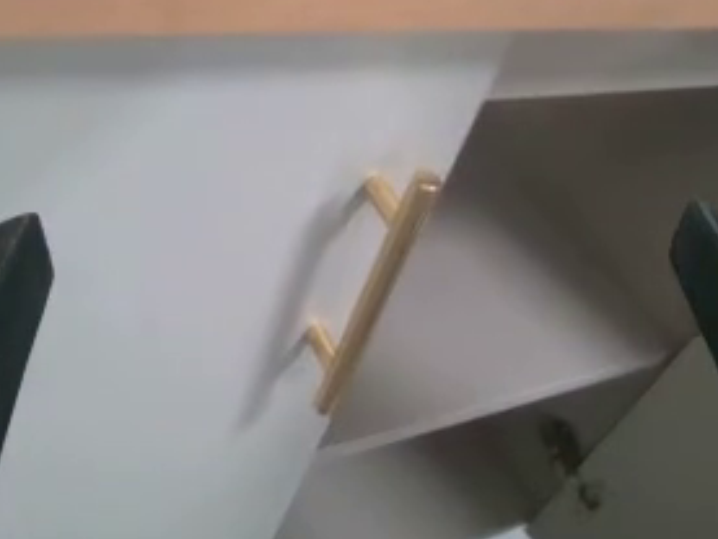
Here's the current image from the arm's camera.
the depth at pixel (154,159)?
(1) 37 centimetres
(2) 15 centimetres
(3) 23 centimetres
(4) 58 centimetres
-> (3) 23 centimetres
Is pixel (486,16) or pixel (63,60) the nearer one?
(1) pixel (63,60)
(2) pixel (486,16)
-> (1) pixel (63,60)
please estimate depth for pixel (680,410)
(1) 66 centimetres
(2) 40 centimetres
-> (1) 66 centimetres
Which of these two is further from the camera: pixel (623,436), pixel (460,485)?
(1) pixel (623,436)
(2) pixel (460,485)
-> (2) pixel (460,485)
